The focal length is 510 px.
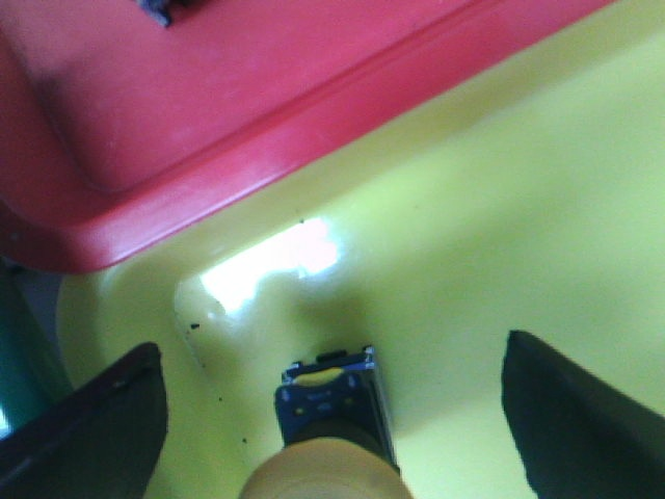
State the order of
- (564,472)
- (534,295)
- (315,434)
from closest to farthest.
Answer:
1. (564,472)
2. (315,434)
3. (534,295)

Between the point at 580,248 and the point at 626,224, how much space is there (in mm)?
16

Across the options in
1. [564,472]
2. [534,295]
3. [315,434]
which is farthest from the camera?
[534,295]

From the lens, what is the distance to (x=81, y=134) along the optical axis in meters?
0.172

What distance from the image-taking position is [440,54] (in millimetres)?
137

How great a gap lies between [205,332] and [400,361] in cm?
6.7

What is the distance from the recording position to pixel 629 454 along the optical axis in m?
0.072

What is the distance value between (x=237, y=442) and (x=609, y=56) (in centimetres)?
17.4

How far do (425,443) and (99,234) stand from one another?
0.401 feet

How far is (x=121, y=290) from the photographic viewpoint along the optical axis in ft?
0.491

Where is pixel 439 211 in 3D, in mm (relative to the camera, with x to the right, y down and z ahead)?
(34, -9, 166)

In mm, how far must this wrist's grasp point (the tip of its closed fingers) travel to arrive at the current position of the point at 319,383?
28

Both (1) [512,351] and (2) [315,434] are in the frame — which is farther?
(2) [315,434]

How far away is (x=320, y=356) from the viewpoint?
17.1 cm

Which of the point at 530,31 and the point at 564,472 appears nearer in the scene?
the point at 564,472

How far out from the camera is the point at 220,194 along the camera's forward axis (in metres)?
0.141

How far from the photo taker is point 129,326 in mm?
154

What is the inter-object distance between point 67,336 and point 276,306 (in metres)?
0.062

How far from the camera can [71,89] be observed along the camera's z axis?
0.564 feet

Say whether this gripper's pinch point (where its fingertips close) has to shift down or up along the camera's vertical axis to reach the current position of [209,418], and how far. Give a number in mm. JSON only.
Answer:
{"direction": "down", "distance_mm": 28}

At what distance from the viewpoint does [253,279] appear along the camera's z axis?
0.561ft

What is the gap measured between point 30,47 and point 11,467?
5.95 inches

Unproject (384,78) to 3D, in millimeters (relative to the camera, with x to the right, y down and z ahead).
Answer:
(13, -43, 136)

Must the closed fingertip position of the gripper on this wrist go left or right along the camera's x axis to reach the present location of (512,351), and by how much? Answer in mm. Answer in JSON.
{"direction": "right", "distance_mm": 38}

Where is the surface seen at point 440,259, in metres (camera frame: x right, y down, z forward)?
(0.034, 0.007, 0.167)

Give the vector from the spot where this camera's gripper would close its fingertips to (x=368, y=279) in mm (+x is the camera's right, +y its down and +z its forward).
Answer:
(10, -18, 52)

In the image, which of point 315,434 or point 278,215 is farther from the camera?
point 278,215
